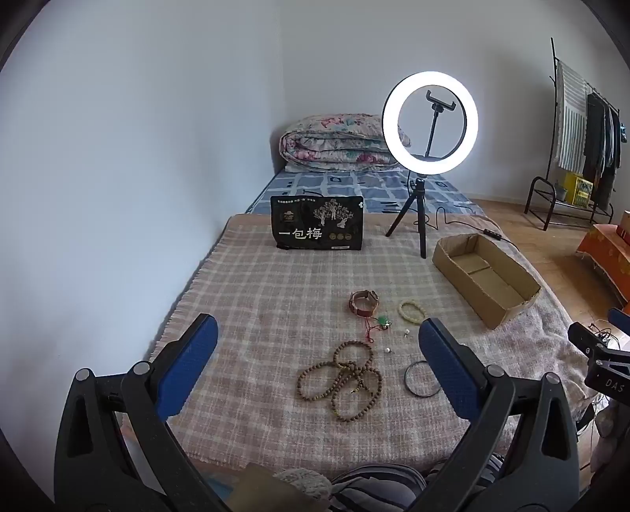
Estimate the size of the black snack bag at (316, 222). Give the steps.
Physical size ≈ 23.3 cm
Edges: (271, 221), (362, 223)
Apparent size = sqrt((362 - 271)^2 + (223 - 221)^2) = 91 px
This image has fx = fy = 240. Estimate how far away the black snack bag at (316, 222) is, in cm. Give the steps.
Depth = focal length * physical size / apparent size = 240 * 23.3 / 91 = 61.5 cm
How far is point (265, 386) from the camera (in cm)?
33.0
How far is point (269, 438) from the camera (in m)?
0.257
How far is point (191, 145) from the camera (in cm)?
52.9
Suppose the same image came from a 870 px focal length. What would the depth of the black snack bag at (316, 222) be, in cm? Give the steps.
Depth = focal length * physical size / apparent size = 870 * 23.3 / 91 = 222.8 cm
